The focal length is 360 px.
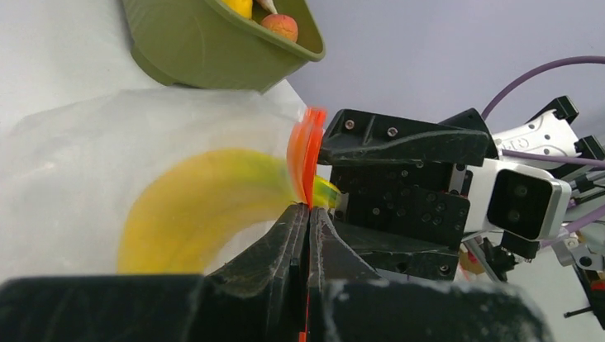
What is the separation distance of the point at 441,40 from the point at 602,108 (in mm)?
387

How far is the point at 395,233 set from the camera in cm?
26.0

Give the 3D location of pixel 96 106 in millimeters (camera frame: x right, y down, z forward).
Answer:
(-241, -75, 430)

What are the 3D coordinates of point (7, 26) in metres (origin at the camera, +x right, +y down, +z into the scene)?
(-0.315, -0.155, 0.399)

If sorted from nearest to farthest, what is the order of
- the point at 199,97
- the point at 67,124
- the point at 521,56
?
the point at 67,124
the point at 199,97
the point at 521,56

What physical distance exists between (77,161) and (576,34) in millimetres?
854

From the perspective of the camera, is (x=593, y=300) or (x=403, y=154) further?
(x=593, y=300)

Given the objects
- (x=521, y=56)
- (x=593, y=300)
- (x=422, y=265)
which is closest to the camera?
(x=422, y=265)

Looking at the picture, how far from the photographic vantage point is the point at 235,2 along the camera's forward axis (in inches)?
25.59

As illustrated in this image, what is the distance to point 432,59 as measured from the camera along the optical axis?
759 mm

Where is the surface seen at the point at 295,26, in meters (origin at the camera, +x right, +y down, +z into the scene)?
(-0.011, -0.248, 0.615)

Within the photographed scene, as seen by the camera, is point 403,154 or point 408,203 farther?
point 408,203

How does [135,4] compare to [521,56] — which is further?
[521,56]

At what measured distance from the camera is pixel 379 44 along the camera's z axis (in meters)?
0.772

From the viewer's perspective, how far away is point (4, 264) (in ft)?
0.986

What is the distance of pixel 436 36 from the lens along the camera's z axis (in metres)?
0.733

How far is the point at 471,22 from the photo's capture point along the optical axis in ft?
2.300

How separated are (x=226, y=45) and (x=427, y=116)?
0.534 metres

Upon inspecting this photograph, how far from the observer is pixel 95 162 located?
1.288ft

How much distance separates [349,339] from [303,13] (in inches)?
26.60

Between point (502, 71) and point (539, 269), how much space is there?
2.151m

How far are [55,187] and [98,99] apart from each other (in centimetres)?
13.1

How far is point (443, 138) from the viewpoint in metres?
0.226
